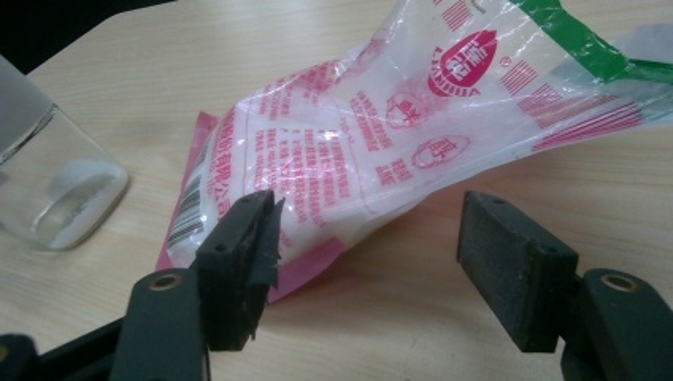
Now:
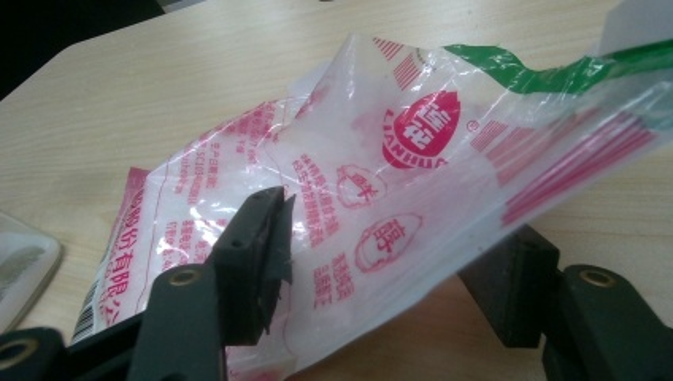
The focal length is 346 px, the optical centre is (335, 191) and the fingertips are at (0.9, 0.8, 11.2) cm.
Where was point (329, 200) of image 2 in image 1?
[380, 125]
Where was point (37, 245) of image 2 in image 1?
[108, 173]
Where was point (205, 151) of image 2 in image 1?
[281, 91]
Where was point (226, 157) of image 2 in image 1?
[298, 99]
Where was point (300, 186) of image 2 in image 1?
[356, 117]
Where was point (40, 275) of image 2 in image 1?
[112, 196]
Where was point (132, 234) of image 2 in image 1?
[228, 141]
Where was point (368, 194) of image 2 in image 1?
[411, 118]
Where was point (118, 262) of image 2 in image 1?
[219, 160]
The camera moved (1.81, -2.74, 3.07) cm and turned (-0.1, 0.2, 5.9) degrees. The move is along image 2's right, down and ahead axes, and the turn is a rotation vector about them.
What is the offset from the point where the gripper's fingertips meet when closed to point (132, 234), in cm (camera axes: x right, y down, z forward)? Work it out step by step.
Match in image 1: (228, 141)
Lens distortion: small
Without the rotation = (228, 141) rotated by (0.1, -0.2, -5.9) degrees = (222, 152)
Parallax in x = 222 - 132 = 90 px
Pixels from centre = 222 - 335 = -113 px
Depth = (focal length * move right - pixels from centre * move ahead) / parallax = (346 * 1.81 - (-113) * 3.07) / 90 = (626.26 - (-346.91)) / 90 = 973.17 / 90 = 10.8 cm
Right of the camera = (x - centre x) * depth / focal length = (132 - 335) * 10.8 / 346 = -6.3 cm
Down from the camera = (y - centre y) * depth / focal length = (234 - 191) * 10.8 / 346 = 1.3 cm
Offset = (right, down, depth) - fingertips = (-6.3, 1.3, 10.8) - (0.9, 0.8, 11.2) = (-7.2, 0.5, -0.4) cm
Between the fingers? no
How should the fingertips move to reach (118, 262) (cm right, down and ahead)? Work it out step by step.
Match in image 1: (219, 160)
Lens distortion: small
Without the rotation = (219, 160) rotated by (0.1, -0.2, -5.9) degrees = (215, 172)
Parallax in x = 215 - 118 = 97 px
Pixels from centre = 215 - 335 = -120 px
Depth = (focal length * move right - pixels from centre * move ahead) / parallax = (346 * 1.81 - (-120) * 3.07) / 97 = (626.26 - (-368.4)) / 97 = 994.66 / 97 = 10.3 cm
Right of the camera = (x - centre x) * depth / focal length = (118 - 335) * 10.3 / 346 = -6.5 cm
Down from the camera = (y - centre y) * depth / focal length = (262 - 191) * 10.3 / 346 = 2.1 cm
Offset = (right, down, depth) - fingertips = (-6.5, 2.1, 10.3) - (0.9, 0.8, 11.2) = (-7.4, 1.3, -0.9) cm
Between the fingers? no
